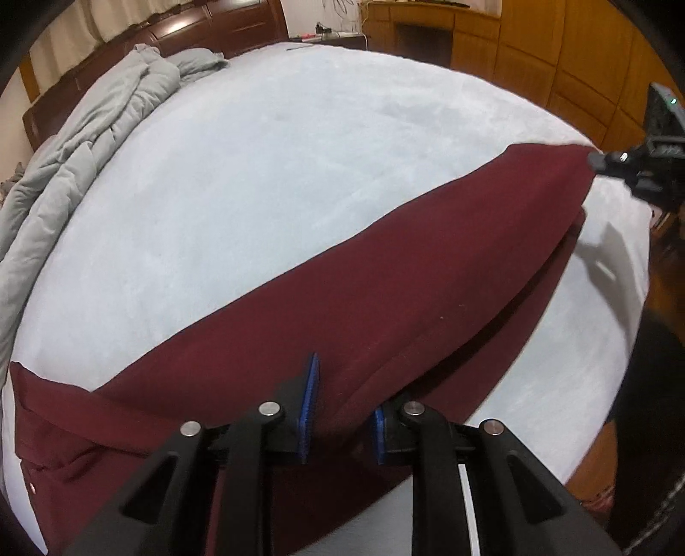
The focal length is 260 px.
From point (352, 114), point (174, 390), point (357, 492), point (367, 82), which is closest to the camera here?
point (357, 492)

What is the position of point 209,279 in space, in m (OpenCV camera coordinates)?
(-0.123, -0.010, 0.223)

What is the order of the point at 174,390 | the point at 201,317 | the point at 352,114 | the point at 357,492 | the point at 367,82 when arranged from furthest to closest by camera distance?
the point at 367,82 → the point at 352,114 → the point at 201,317 → the point at 174,390 → the point at 357,492

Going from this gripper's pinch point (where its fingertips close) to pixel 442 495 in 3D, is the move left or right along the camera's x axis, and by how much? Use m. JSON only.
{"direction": "right", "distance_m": 0.023}

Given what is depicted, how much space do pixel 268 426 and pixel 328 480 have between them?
68 mm

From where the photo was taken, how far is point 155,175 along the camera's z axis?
1.174 ft

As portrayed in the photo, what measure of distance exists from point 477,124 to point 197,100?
0.767m

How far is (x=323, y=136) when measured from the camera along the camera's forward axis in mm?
313

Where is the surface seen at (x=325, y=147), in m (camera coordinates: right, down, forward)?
(-0.021, -0.181, 0.298)

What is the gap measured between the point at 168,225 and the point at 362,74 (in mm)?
522

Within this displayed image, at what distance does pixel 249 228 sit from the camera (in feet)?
0.810

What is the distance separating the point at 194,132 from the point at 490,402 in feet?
2.108

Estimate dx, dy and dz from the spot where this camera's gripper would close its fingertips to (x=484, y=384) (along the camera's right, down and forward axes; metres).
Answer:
(0.088, 0.024, 0.008)

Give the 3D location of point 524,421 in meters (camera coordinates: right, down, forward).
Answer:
(0.122, 0.088, 0.128)

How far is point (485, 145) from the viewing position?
0.268 metres

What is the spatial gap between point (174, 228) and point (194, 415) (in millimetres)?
235

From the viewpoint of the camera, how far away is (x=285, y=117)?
0.367 metres

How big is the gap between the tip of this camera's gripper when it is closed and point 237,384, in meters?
0.070

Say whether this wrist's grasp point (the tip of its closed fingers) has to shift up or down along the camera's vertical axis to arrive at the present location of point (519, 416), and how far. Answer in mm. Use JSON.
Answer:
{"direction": "down", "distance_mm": 50}

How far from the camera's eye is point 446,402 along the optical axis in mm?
131

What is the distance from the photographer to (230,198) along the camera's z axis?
10.98 inches

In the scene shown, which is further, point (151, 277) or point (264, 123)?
point (264, 123)

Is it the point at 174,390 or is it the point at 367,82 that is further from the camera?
the point at 367,82

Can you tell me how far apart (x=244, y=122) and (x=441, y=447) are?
52.6 cm

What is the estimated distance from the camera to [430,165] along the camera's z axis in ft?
0.835

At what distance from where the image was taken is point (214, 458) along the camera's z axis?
6.2cm

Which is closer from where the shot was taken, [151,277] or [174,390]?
[174,390]
